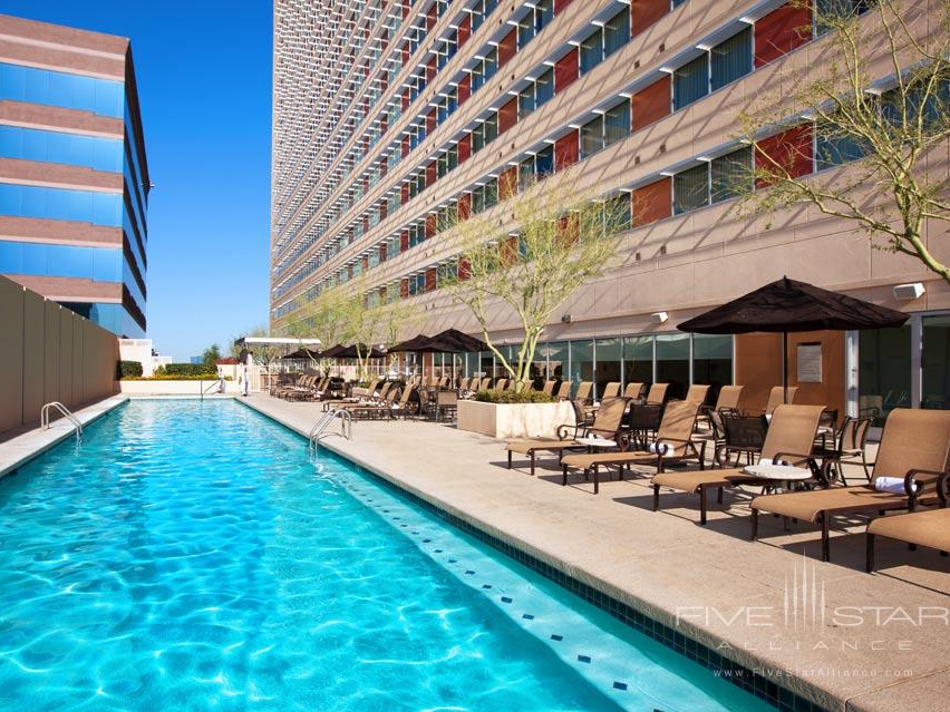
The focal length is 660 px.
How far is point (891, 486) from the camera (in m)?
5.773
